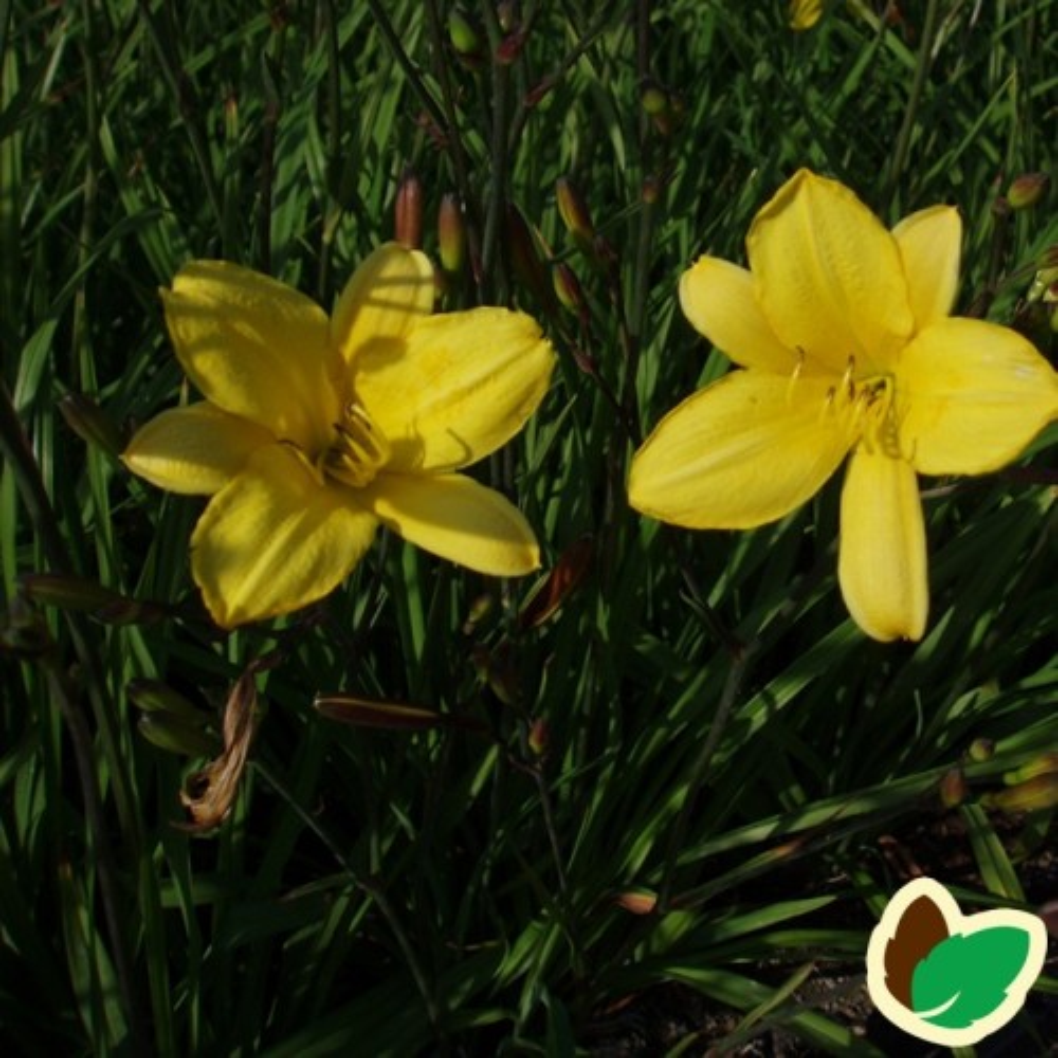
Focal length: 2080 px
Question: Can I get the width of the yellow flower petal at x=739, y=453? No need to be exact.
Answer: 32 mm

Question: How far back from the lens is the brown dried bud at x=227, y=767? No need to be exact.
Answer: 417 mm

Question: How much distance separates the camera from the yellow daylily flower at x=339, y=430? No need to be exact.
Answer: 447 mm

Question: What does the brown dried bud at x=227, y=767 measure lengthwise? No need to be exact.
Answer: 35 mm

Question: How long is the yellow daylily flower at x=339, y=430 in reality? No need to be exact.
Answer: 88 mm

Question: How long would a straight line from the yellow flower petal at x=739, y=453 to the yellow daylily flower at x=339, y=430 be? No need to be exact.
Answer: 86 mm

